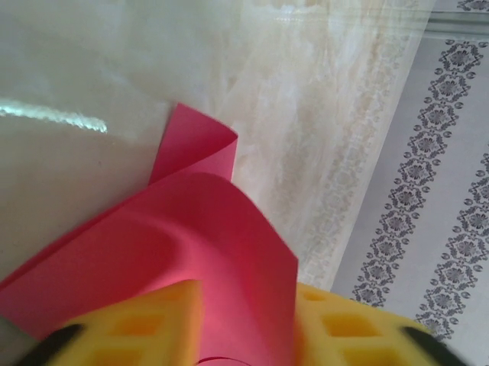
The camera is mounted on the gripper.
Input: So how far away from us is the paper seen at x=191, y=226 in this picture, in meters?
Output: 0.093 metres
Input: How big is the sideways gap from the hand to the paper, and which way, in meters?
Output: 0.016 metres left
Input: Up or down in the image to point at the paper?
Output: up
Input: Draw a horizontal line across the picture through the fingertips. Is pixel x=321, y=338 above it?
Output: no
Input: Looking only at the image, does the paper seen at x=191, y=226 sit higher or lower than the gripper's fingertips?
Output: higher
